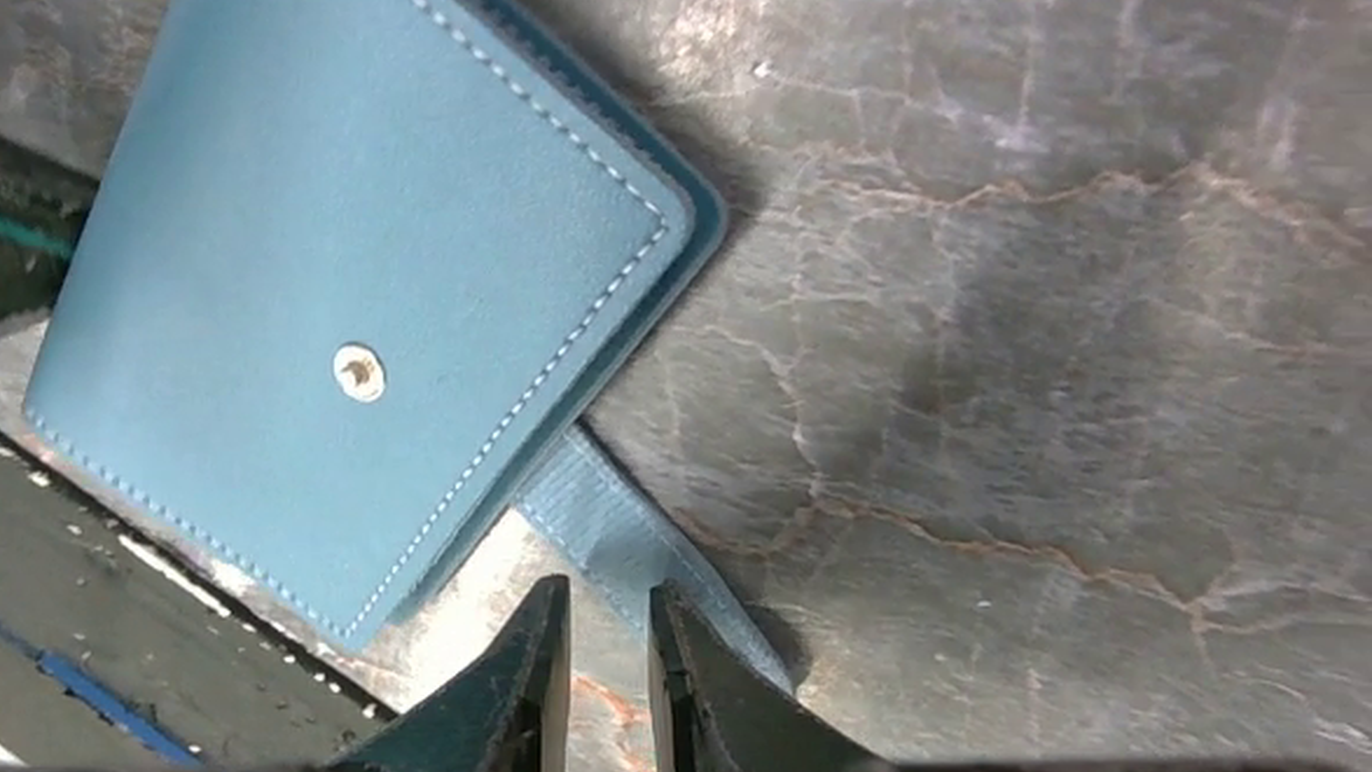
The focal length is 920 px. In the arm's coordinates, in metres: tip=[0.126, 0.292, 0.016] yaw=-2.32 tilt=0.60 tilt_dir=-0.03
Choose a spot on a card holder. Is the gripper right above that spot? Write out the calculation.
Card holder: at (382, 242)
Going straight down, the gripper lands at: (623, 580)
Offset right in the image: about -0.028 m
Offset up in the image: about 0.058 m
Image right, in the arm's axes = (cos(yaw), sin(yaw)) = (cos(-2.32), sin(-2.32)) = (-0.681, -0.732)
Image up, in the arm's axes = (-sin(yaw), cos(yaw)) = (0.732, -0.681)
Move = offset right * image right + offset up * image up = -0.028 * (-0.681, -0.732) + 0.058 * (0.732, -0.681) = (0.062, -0.019) m
Target = tip + move = (0.126, 0.292) + (0.062, -0.019) = (0.188, 0.273) m
Length of the move = sqrt(0.062^2 + (-0.019)^2) = 0.065 m
Lined up (within 0.02 m)? 0.065 >= 0.02, so no
